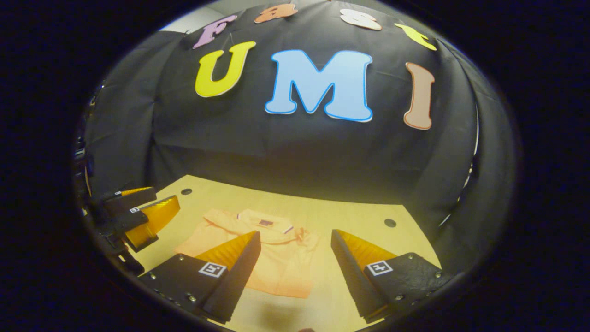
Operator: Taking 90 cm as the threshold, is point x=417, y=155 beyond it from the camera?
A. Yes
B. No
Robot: B
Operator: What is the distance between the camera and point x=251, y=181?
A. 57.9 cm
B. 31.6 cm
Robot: A
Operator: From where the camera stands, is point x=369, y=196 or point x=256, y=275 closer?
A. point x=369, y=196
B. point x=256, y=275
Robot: B
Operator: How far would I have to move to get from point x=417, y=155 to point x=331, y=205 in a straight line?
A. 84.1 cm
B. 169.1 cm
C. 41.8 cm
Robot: C
